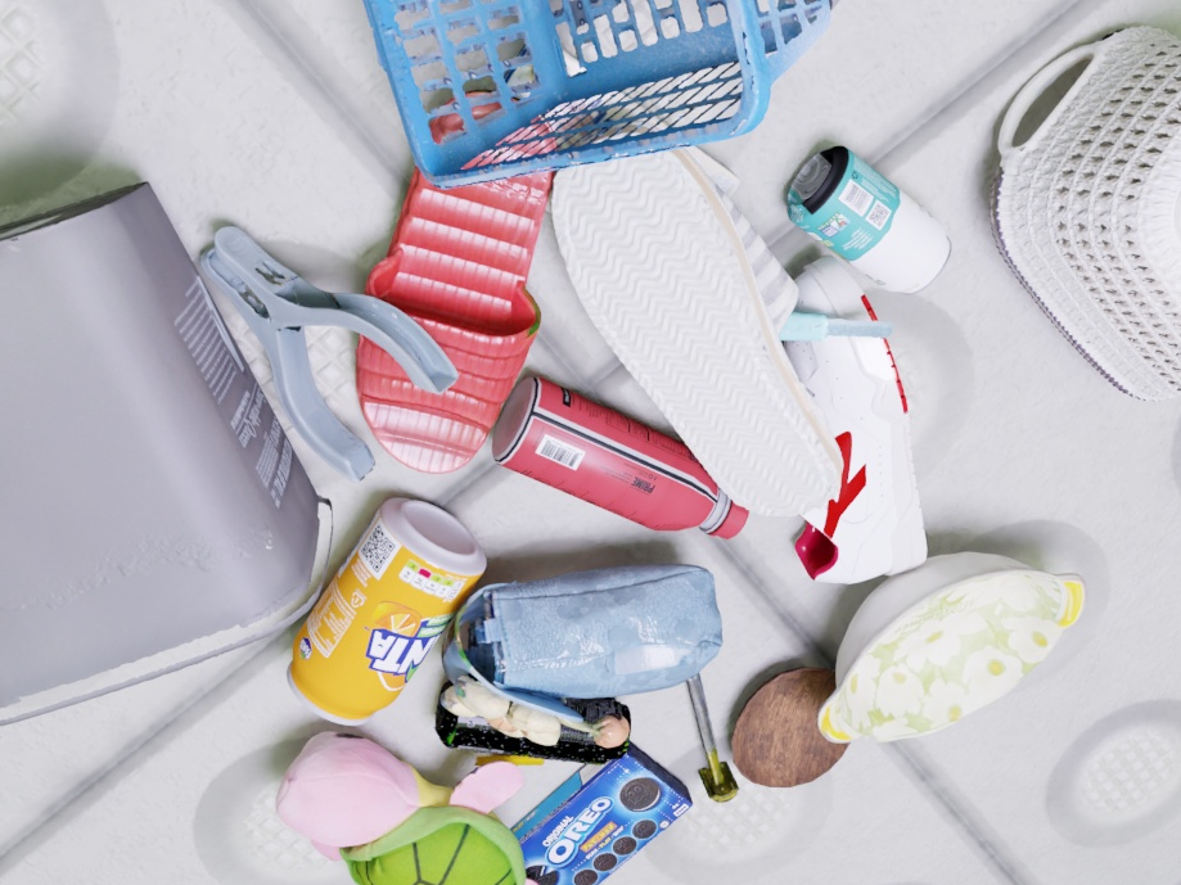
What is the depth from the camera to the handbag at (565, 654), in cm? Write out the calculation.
Opposite edges: (444, 669), (721, 630)
Physical span parallel to the image plane ≈ 18.9 cm
Span in pixels = sqrt((721 - 444)^2 + (669 - 630)^2) = 280 px
Focal length ≈ 1180 px
Depth = focal length * physical span / span in pixels = 1180 * 18.9 / 280 = 79.7 cm
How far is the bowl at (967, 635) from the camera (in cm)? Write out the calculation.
Opposite edges: (818, 727), (1083, 583)
Physical span parallel to the image plane ≈ 22.3 cm
Span in pixels = sqrt((1083 - 818)^2 + (727 - 583)^2) = 302 px
Depth = focal length * physical span / span in pixels = 1180 * 22.3 / 302 = 87.1 cm
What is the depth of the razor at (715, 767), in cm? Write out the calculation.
Opposite edges: (686, 681), (727, 800)
Physical span parallel to the image plane ≈ 9.8 cm
Span in pixels = sqrt((727 - 686)^2 + (800 - 681)^2) = 126 px
Depth = focal length * physical span / span in pixels = 1180 * 9.8 / 126 = 91.8 cm
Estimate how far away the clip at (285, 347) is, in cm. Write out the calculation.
Opposite edges: (220, 228), (362, 478)
Physical span parallel to the image plane ≈ 17.2 cm
Span in pixels = sqrt((362 - 220)^2 + (478 - 228)^2) = 288 px
Depth = focal length * physical span / span in pixels = 1180 * 17.2 / 288 = 70.5 cm
